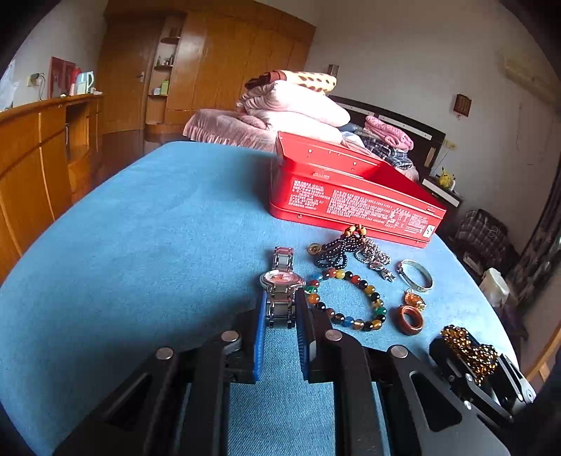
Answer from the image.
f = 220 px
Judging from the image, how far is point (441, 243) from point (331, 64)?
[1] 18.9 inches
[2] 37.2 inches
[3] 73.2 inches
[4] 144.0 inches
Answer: 4
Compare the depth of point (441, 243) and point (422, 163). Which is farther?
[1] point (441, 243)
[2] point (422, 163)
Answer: 2
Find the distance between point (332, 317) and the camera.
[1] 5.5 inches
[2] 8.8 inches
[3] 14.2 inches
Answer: 1
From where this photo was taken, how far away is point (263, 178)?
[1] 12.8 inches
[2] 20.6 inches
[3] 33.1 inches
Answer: 1
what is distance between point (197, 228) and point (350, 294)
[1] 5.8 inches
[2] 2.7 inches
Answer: 1
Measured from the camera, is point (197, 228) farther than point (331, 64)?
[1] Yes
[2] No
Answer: 2
